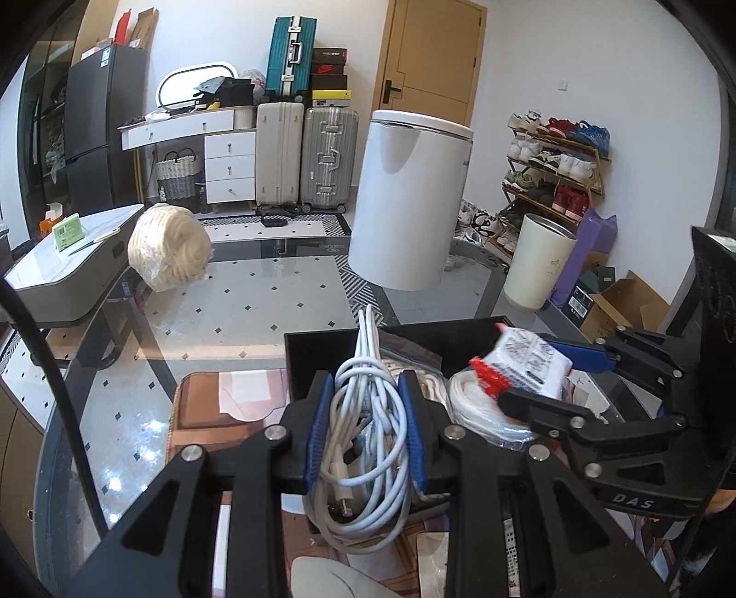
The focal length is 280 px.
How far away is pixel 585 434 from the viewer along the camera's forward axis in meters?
0.085

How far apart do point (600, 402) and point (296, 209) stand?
185.9 cm

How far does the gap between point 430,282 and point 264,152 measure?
1.619m

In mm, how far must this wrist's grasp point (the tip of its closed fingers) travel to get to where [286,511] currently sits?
107

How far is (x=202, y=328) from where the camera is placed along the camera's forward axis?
25.9 cm

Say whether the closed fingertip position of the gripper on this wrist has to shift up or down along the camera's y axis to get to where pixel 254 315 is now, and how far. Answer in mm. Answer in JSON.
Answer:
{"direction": "up", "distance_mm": 25}

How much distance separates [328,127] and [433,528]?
1.864m

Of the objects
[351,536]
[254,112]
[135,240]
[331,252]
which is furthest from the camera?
[254,112]

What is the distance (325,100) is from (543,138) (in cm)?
136.4

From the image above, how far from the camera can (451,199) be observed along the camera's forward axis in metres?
0.317

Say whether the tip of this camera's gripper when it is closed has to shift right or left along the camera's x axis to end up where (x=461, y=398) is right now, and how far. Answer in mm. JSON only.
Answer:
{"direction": "right", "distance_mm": 53}

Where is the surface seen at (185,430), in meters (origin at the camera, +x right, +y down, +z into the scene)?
(-0.137, 0.094, 0.167)

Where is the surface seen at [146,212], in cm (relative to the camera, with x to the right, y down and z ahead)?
(-28.9, -12.3, 27.3)

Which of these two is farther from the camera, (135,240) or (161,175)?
(161,175)

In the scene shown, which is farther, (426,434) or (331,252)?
(331,252)

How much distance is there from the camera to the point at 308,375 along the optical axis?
0.574 feet

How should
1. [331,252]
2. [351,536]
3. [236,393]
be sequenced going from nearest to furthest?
[351,536] < [236,393] < [331,252]

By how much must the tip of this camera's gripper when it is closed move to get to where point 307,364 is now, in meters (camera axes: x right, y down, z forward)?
(-0.037, 0.002, 0.041)

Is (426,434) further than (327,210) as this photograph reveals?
No

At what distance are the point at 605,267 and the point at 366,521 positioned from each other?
1.548 meters

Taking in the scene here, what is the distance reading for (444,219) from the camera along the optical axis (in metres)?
0.332

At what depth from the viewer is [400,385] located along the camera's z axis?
0.112 metres

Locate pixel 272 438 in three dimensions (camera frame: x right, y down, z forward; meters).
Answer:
(-0.028, 0.039, 0.074)

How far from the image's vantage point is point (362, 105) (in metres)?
1.817

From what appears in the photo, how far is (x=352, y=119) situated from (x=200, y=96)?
1.080 metres

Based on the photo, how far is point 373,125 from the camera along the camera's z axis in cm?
28.3

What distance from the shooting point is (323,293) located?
0.341 metres
